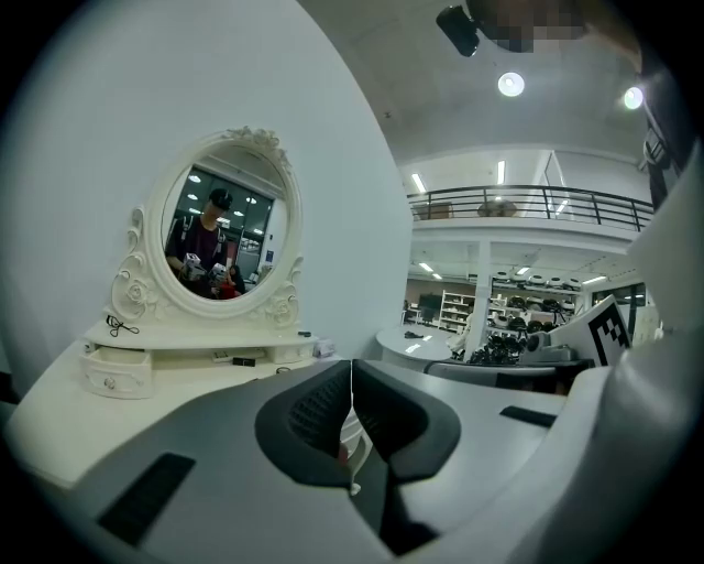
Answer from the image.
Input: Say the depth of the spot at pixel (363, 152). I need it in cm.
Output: 103 cm.
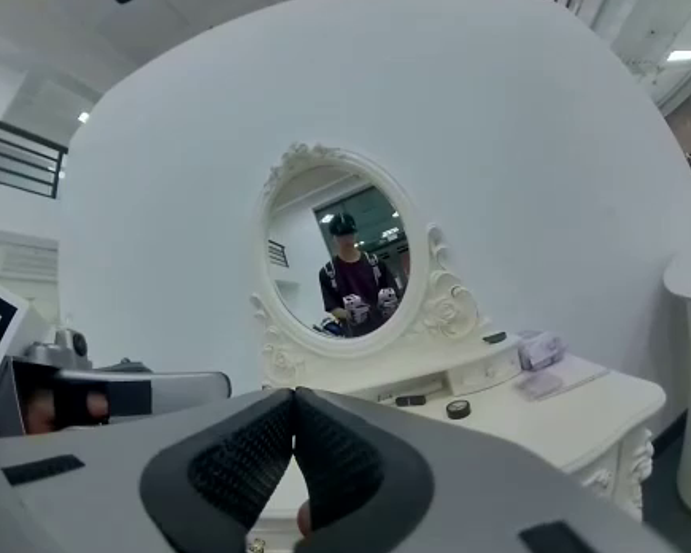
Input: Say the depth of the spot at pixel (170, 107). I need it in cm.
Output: 97 cm.
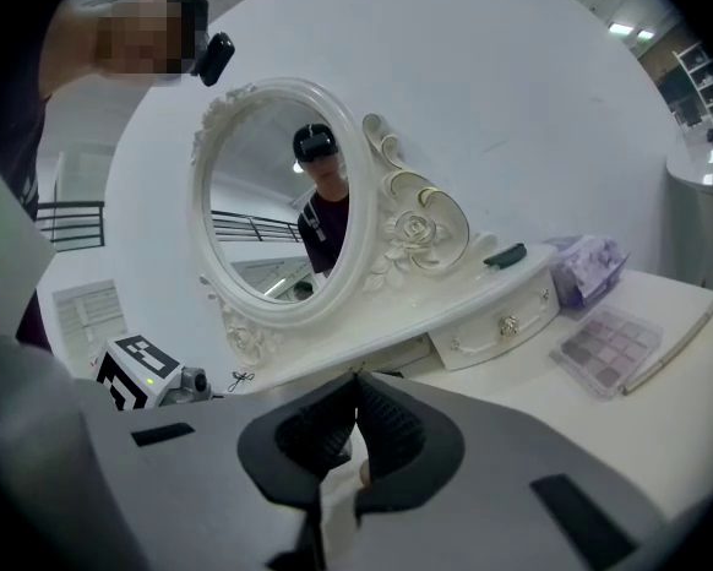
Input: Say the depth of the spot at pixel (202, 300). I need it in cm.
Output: 55 cm.
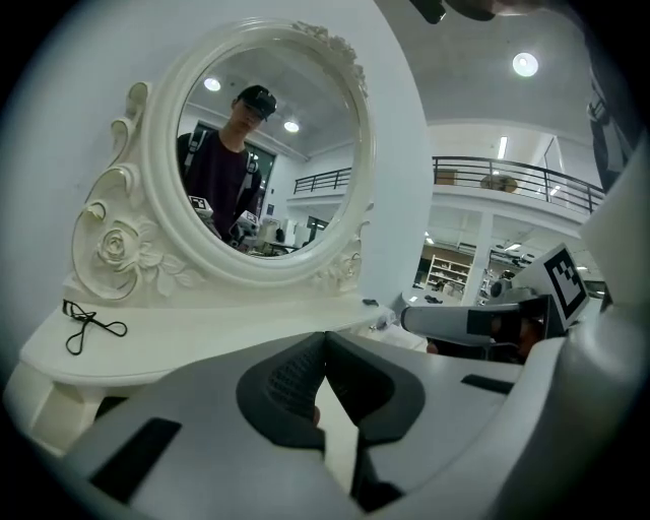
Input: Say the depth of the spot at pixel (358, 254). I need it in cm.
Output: 51 cm.
